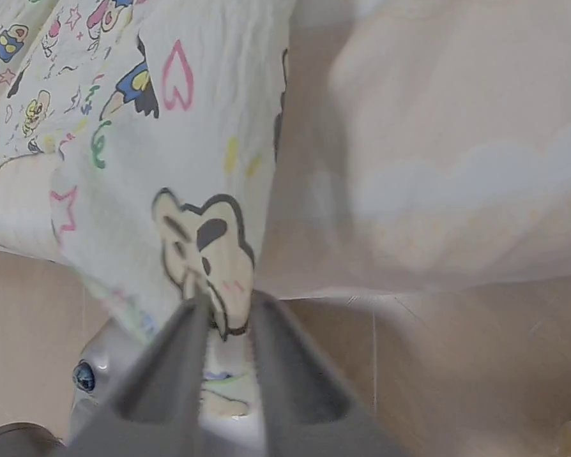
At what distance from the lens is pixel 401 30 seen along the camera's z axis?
96 mm

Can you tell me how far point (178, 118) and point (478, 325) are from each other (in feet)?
1.716

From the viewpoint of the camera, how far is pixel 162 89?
9.4 centimetres

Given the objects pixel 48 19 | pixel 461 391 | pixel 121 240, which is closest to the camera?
pixel 121 240

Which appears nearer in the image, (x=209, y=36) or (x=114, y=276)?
(x=209, y=36)

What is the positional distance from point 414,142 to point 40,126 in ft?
0.828

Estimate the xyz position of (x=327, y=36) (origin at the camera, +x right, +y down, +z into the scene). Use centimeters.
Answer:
(1.8, -6.8, 10.7)

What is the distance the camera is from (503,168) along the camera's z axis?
0.089 metres

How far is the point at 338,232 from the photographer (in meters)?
0.115

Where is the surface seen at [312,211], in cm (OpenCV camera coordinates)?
(0.9, -0.6, 11.7)

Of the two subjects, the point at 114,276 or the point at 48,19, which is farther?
the point at 48,19

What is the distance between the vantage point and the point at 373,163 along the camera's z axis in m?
0.105

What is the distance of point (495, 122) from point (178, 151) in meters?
0.096

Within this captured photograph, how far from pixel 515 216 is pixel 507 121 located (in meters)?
0.027

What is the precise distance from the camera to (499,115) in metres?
0.087

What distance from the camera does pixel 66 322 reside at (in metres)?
0.970

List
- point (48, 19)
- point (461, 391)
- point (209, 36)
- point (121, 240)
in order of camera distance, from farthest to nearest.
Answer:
1. point (461, 391)
2. point (48, 19)
3. point (121, 240)
4. point (209, 36)

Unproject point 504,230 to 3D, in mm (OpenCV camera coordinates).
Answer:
(65, 4, 94)

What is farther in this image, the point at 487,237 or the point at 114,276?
the point at 114,276

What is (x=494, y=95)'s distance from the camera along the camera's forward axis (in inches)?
3.42

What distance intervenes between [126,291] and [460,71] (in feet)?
0.447

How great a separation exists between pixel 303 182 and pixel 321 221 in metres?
0.015

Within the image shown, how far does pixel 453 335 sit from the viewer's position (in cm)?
48.4
